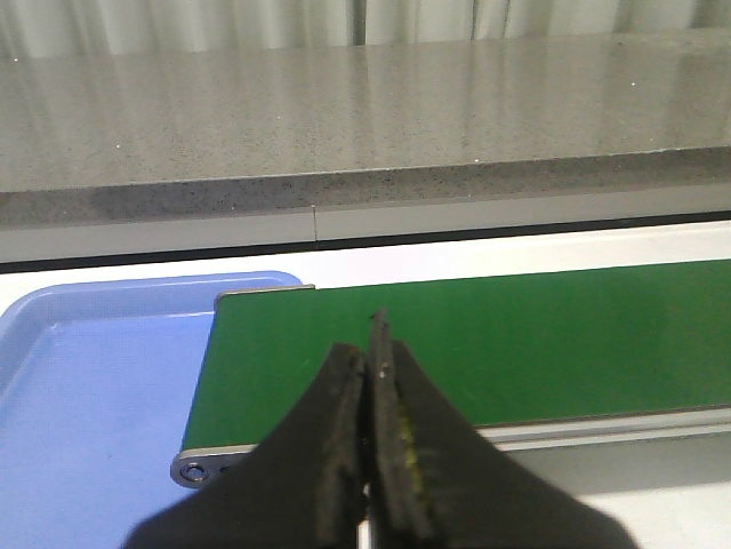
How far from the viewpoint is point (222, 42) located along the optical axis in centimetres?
110.4

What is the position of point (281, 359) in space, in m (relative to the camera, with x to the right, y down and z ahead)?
(-0.057, 0.074, 0.377)

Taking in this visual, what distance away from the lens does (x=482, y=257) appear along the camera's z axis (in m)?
0.606

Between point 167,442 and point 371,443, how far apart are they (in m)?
0.354

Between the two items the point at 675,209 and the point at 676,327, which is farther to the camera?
the point at 675,209

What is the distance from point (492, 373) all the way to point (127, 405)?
0.276 metres

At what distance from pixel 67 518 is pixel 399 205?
40.4 cm

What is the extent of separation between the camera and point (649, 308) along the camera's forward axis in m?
0.410

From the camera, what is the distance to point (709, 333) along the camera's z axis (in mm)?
384

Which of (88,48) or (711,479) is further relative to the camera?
(88,48)

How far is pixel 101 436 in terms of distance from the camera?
15.95 inches

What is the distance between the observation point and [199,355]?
477mm

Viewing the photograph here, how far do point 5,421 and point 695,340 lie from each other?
1.628 ft

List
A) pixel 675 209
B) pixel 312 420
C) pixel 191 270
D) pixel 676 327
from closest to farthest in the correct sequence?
pixel 312 420, pixel 676 327, pixel 191 270, pixel 675 209

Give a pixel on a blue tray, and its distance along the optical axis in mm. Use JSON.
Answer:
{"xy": [91, 390], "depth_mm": 446}

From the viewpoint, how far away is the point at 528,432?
1.071 ft

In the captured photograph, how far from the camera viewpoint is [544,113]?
72.1 centimetres

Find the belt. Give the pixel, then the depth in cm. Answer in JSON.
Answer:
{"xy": [480, 344], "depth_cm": 38.4}

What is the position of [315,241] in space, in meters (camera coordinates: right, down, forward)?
(-0.057, -0.008, 0.630)
